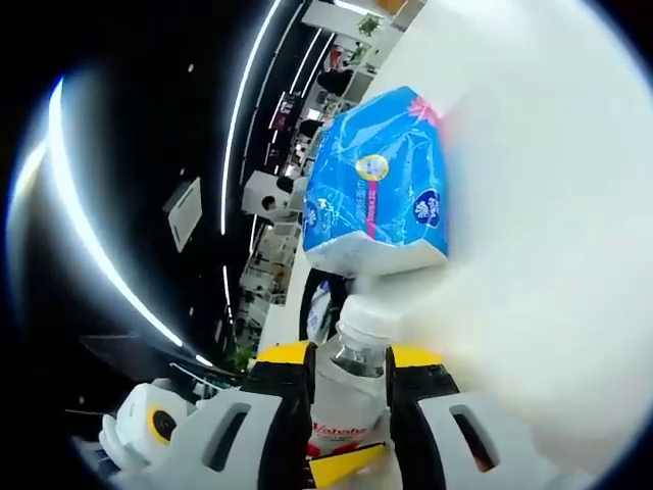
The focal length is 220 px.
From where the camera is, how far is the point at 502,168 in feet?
0.316

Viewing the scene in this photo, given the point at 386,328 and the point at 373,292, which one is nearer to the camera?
the point at 386,328

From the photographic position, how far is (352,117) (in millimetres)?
131

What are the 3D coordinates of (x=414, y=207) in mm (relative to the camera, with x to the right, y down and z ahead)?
(36, -21, 111)

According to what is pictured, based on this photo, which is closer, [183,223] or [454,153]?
[454,153]

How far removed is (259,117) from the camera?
449.3 centimetres

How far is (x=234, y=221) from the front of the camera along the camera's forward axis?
512.2cm

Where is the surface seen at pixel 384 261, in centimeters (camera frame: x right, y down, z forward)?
(2.3, 0.9, 13.2)

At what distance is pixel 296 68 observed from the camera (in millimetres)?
3852

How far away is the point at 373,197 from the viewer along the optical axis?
4.67 inches

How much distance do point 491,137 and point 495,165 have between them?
0.025m

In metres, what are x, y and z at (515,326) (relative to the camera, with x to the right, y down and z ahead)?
(0.074, 0.034, 0.069)

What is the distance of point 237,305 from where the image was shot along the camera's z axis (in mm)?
5516

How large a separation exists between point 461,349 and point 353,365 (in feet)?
0.202

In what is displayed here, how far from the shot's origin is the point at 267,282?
5602 mm

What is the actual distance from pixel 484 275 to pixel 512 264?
18 millimetres

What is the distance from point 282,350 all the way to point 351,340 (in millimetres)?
39

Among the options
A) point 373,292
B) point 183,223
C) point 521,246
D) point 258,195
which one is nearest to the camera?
point 521,246

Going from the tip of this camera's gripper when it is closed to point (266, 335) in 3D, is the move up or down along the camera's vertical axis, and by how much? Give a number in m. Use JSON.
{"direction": "down", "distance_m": 0.832}

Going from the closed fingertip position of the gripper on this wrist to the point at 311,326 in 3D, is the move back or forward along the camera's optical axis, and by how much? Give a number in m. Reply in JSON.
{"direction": "forward", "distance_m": 0.160}

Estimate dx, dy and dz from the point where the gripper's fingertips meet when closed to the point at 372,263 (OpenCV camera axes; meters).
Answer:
(0.005, -0.045, 0.011)

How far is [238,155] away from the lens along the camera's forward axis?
14.826 feet

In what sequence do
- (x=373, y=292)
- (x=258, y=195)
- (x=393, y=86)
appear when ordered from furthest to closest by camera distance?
(x=258, y=195) → (x=393, y=86) → (x=373, y=292)

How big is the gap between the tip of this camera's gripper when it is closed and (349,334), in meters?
0.019

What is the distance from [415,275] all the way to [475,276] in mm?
55

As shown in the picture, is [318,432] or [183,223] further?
[183,223]

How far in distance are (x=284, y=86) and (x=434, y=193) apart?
585.2cm
